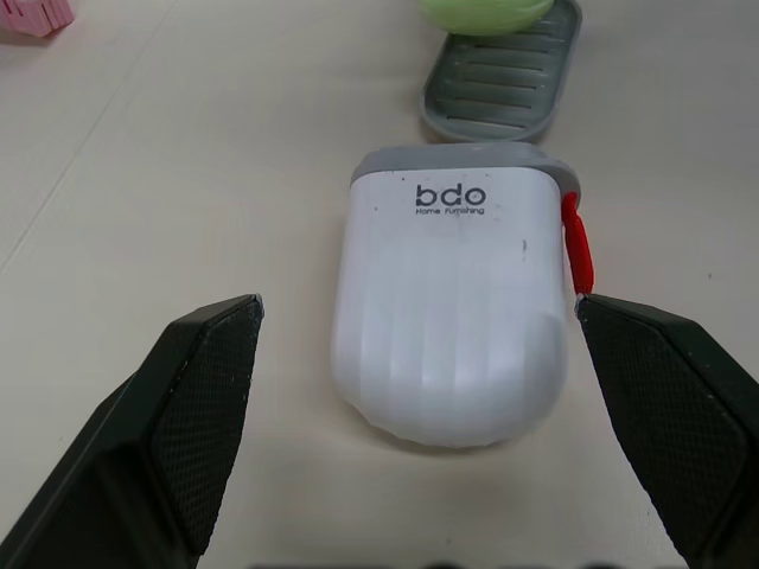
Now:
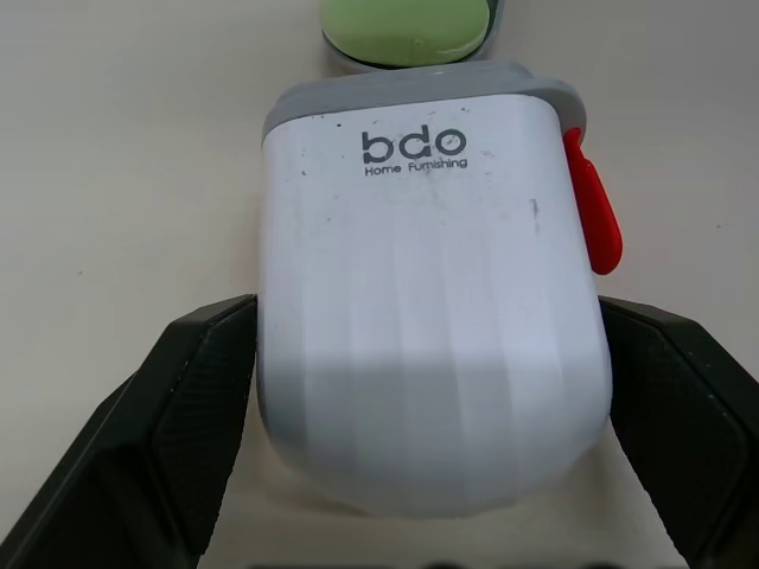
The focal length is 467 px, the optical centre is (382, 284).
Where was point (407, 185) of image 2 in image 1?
[442, 223]
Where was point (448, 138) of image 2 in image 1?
[474, 193]
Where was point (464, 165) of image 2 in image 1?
[482, 212]
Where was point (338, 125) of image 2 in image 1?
[402, 178]
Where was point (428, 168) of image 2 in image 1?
[458, 213]
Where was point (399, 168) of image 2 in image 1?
[438, 211]
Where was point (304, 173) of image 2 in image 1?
[376, 209]
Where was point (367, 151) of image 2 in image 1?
[419, 197]
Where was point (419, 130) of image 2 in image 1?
[455, 187]
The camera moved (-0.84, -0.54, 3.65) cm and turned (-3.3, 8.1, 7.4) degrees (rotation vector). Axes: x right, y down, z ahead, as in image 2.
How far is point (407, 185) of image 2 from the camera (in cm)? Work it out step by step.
Same point in image 1: (442, 223)
Lens distortion: small
Corrected for the turn = (442, 223) rotated by (3.3, -8.1, -7.4) degrees = (366, 193)
Shift in x = 366 - 407 = -41 px
Pixels from centre = 366 - 382 = -16 px
Depth = (focal length × move right - pixels from centre × move ahead) / shift = (467 × (-0.84) - (-16) × 3.65) / (-41) = (-392.28 - (-58.4)) / (-41) = -333.88 / (-41) = 8.1 cm
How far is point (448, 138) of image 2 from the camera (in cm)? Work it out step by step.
Same point in image 1: (474, 193)
Lens distortion: small
Corrected for the turn = (474, 193) rotated by (3.3, -8.1, -7.4) degrees = (394, 160)
Shift in x = 394 - 448 = -54 px
Pixels from centre = 394 - 382 = 12 px
Depth = (focal length × move right - pixels from centre × move ahead) / shift = (467 × (-0.84) - 12 × 3.65) / (-54) = (-392.28 - 43.8) / (-54) = -436.08 / (-54) = 8.1 cm
